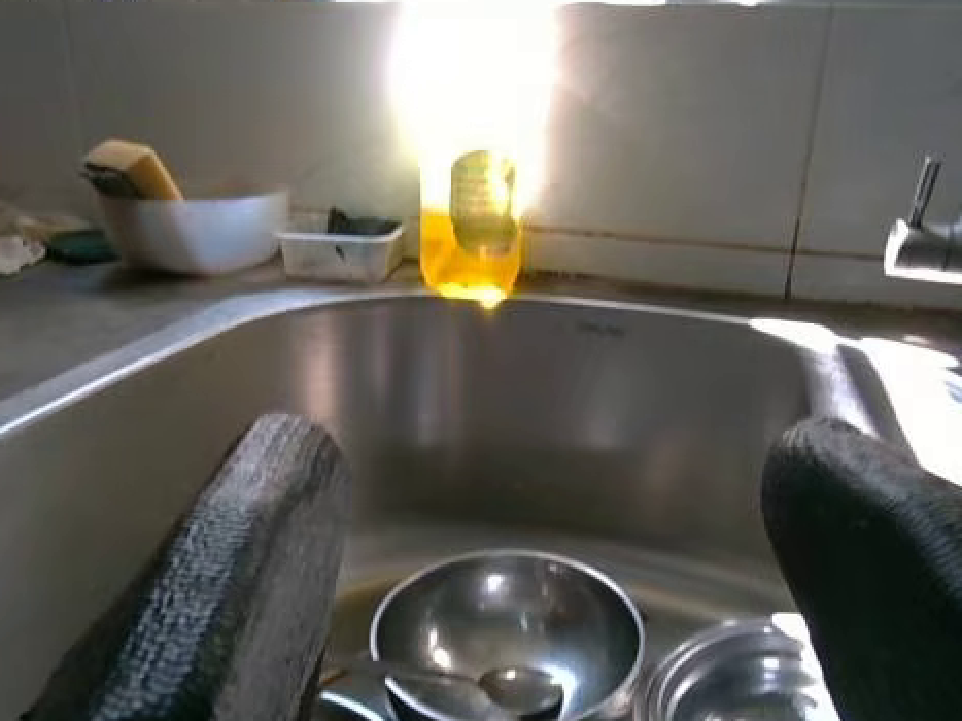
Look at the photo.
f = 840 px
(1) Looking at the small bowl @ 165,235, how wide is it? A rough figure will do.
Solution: ~52 mm
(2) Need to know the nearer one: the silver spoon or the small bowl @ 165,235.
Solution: The silver spoon
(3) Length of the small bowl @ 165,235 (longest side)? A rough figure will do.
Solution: ~116 mm
